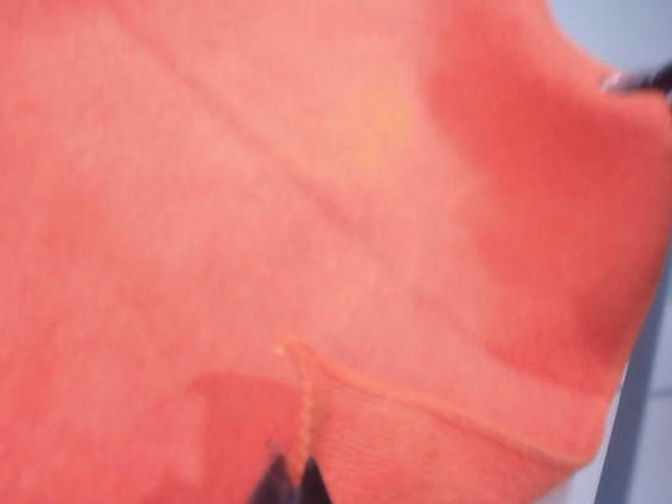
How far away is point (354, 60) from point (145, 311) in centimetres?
15.2

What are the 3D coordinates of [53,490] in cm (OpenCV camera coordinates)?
(-6.2, 5.3, 12.8)

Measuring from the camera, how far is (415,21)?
0.900 feet

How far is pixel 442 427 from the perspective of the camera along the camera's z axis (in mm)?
179

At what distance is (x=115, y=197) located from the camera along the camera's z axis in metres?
0.17

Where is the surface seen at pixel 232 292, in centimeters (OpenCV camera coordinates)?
(-3.1, 1.2, 17.3)

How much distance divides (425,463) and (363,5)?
0.680ft

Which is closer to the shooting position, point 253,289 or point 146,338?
point 146,338

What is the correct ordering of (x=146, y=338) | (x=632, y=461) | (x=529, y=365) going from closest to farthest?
(x=146, y=338) → (x=529, y=365) → (x=632, y=461)

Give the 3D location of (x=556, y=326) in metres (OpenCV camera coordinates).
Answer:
(0.083, 0.028, 0.213)

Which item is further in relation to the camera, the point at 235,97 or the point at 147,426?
the point at 235,97

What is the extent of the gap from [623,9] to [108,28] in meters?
0.49

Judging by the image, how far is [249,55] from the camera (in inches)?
8.78

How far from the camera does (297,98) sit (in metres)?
0.23

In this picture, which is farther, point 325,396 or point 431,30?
point 431,30

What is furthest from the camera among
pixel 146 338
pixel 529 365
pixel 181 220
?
pixel 529 365

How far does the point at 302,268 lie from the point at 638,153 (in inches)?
5.09

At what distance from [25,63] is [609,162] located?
199 mm

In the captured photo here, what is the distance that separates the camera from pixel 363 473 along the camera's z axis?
16.1 cm

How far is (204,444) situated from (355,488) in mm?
44

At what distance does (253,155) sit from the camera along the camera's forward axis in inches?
7.92

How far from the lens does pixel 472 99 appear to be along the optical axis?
252 mm

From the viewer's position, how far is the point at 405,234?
220 millimetres
